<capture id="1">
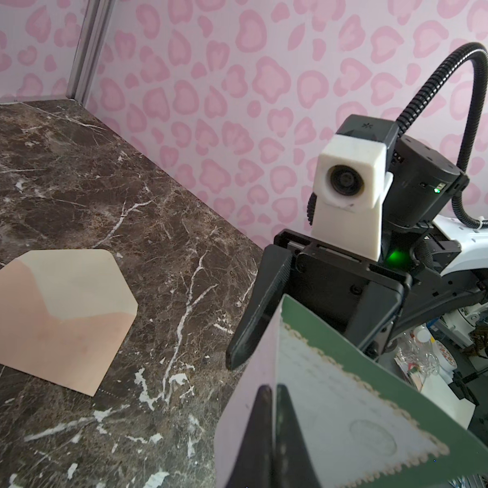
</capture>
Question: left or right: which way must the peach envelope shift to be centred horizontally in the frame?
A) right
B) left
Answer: A

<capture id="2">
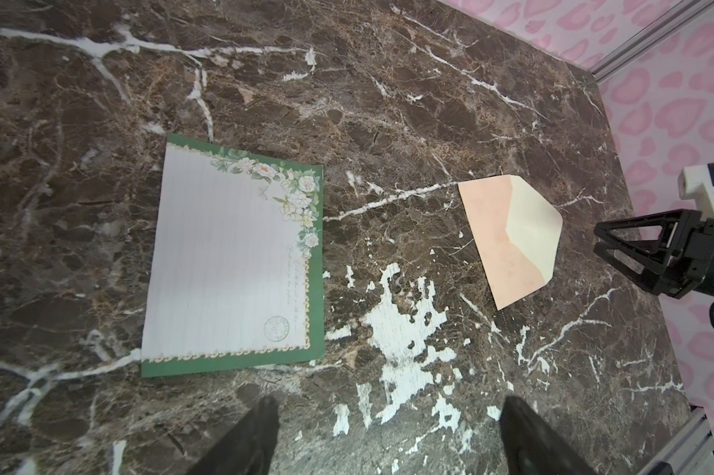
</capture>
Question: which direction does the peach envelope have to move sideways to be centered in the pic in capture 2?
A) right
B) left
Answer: B

